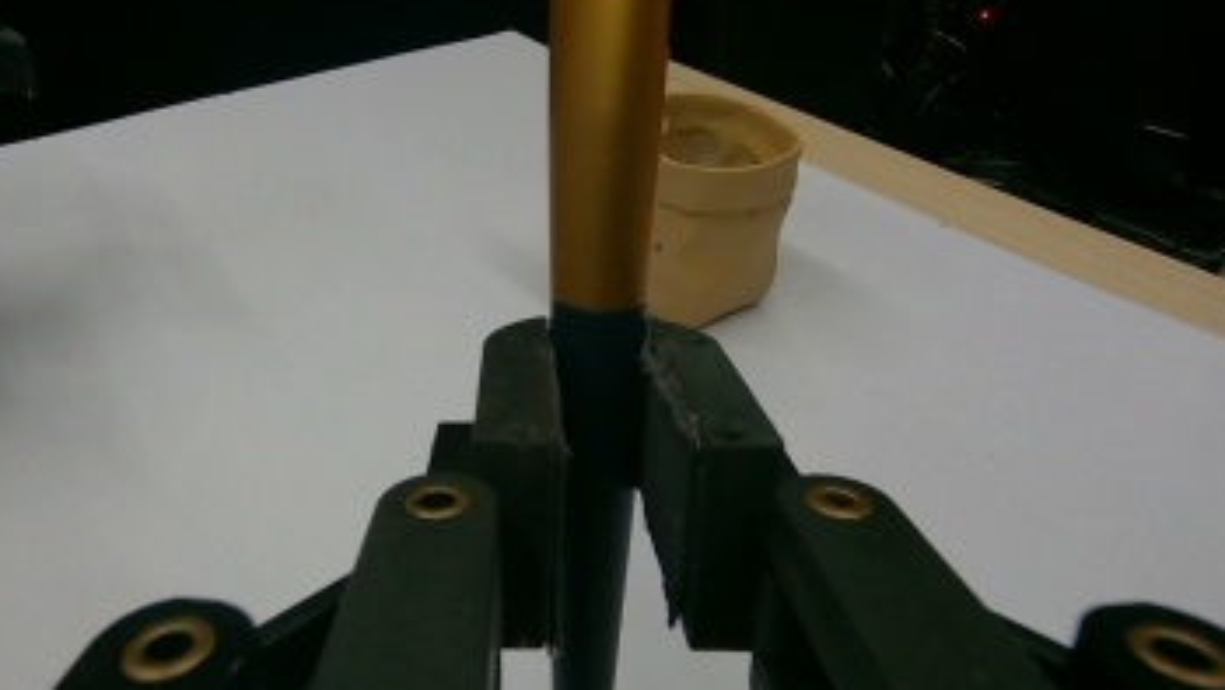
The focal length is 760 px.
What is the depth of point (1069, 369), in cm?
30.1
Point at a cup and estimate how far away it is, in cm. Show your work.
Pixel: (729, 148)
Opposite edges: (712, 319), (735, 99)
Size in the image = sqrt((735 - 712)^2 + (319 - 99)^2) = 221 px
Real size ≈ 9.6 cm
Depth = focal length * real size / size in the image = 760 * 9.6 / 221 = 33.0 cm
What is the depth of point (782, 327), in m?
0.326
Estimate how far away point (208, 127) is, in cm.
49.9
